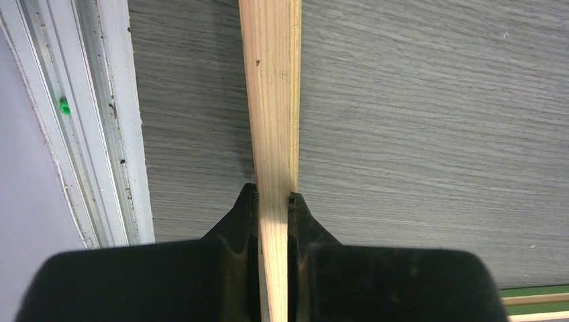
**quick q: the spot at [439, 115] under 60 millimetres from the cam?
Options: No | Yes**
No

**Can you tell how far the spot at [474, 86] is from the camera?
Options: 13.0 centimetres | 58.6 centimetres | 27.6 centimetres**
13.0 centimetres

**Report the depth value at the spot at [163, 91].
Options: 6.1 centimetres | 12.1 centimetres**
12.1 centimetres

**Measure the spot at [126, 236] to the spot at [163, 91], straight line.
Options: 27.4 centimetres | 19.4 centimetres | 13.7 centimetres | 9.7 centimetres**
13.7 centimetres

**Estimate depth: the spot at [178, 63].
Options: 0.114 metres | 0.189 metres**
0.114 metres

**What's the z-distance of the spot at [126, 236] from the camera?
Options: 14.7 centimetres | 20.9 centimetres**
20.9 centimetres

